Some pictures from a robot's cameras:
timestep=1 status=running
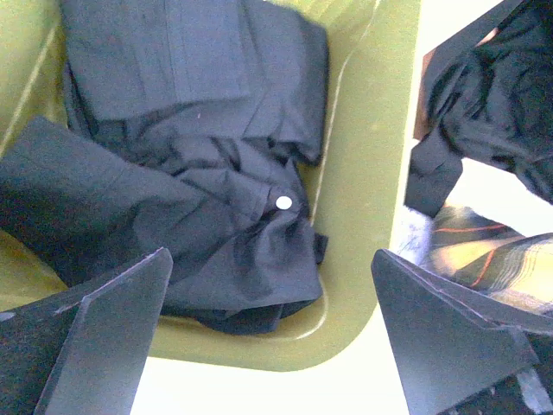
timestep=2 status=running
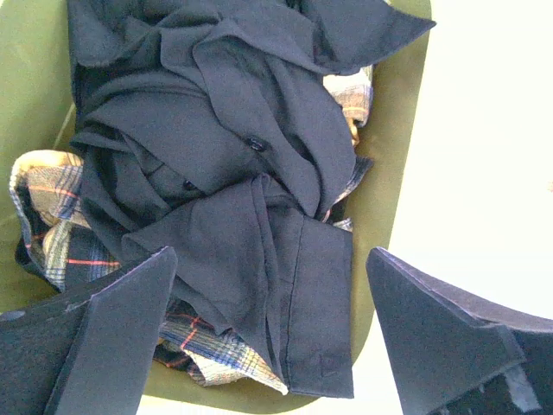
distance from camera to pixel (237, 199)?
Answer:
0.213 m
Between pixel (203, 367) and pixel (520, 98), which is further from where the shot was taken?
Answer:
Pixel (520, 98)
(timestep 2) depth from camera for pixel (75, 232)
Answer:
0.205 m
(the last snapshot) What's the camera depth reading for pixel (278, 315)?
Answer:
0.206 m
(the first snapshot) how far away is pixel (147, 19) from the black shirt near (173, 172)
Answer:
0.105 m
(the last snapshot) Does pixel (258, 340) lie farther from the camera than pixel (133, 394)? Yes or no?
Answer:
Yes
